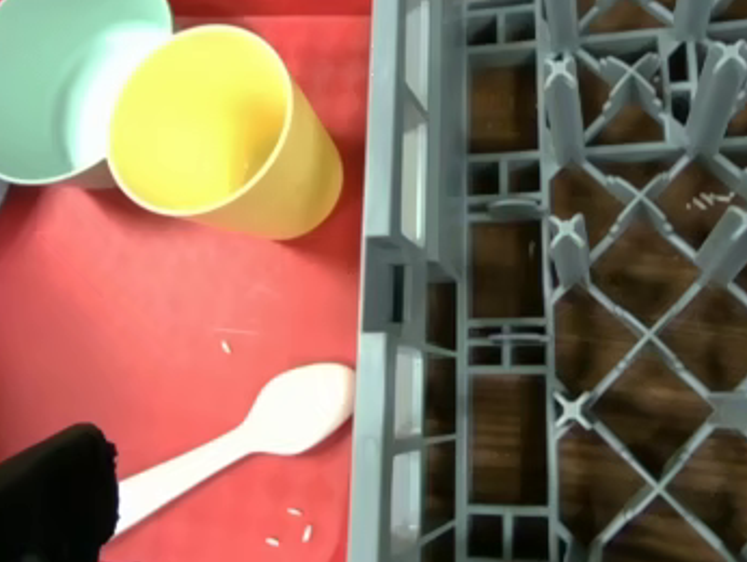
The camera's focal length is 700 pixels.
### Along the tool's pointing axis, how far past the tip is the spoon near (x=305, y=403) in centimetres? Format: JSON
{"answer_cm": 16.7}

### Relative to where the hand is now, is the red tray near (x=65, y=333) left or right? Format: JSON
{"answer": "left"}

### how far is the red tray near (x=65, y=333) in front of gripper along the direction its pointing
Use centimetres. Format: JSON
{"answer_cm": 21.5}

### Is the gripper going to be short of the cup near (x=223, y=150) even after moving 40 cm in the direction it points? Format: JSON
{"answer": false}

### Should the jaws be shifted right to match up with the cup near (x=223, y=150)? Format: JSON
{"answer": false}

